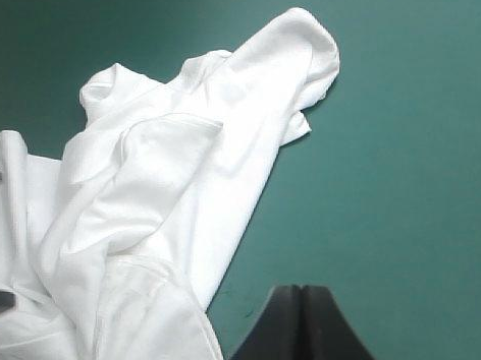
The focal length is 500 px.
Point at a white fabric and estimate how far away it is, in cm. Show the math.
Location: (110, 239)
Edge pixels: (2, 179), (225, 268)
Size in the image = √((225 − 2)² + (268 − 179)²) = 240 px
Actual size ≈ 18.1 cm
Distance from the camera = focal length × actual size / size in the image = 500 × 18.1 / 240 = 37.7 cm
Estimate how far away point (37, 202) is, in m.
0.38
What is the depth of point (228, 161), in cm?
39.8
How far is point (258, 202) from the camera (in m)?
0.40
